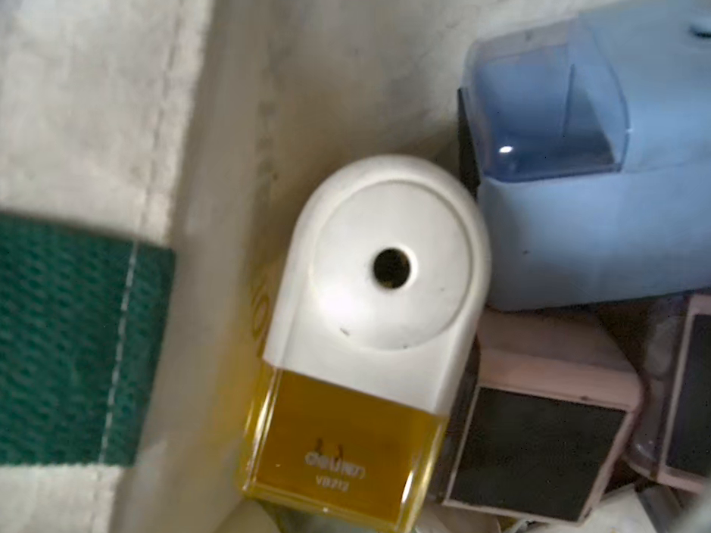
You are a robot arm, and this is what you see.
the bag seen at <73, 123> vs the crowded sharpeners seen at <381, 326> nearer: the bag
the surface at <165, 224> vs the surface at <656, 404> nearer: the surface at <165, 224>
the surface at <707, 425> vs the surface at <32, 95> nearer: the surface at <32, 95>
